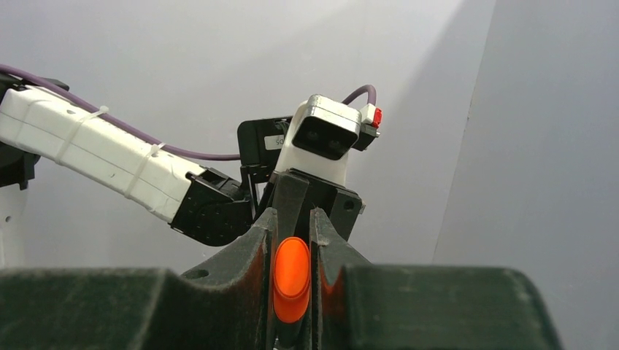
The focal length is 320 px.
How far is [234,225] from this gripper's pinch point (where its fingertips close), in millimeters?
156

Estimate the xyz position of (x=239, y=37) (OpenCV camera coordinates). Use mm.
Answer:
(-135, -270, 605)

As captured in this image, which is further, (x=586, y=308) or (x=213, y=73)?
(x=213, y=73)

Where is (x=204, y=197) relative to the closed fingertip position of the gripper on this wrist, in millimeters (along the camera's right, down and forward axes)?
(-89, 1, 141)

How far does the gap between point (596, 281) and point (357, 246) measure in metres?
0.44

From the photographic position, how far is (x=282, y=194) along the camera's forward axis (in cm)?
22.4

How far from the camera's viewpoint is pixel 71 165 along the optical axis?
291mm

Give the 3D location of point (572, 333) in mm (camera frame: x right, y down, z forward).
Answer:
(394, 233, 470)

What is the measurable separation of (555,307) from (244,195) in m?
0.53

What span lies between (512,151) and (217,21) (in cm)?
61.0

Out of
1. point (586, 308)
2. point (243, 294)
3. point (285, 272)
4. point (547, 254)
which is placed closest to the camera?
point (243, 294)

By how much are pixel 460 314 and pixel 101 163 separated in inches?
13.14

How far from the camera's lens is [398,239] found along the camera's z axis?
79.5 cm

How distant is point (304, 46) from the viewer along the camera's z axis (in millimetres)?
634

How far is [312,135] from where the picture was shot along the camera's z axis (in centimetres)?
23.0

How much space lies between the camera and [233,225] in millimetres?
291

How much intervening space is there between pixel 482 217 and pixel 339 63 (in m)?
0.44

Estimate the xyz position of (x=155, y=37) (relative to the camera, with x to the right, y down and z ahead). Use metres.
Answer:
(-0.284, -0.258, 0.574)

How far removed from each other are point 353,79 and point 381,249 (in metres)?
0.42

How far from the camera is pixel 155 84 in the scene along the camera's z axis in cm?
59.4

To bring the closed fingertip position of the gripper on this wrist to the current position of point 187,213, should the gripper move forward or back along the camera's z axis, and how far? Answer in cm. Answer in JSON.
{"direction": "forward", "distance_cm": 14.3}

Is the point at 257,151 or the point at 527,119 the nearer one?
the point at 257,151

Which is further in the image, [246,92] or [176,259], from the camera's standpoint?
[176,259]

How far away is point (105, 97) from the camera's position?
583 millimetres

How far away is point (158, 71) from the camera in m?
0.59

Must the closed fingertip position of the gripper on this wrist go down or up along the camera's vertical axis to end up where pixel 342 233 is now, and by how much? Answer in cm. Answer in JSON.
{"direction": "down", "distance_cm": 2.4}

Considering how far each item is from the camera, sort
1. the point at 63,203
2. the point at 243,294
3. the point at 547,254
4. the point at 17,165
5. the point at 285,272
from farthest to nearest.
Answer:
the point at 63,203 → the point at 547,254 → the point at 17,165 → the point at 285,272 → the point at 243,294
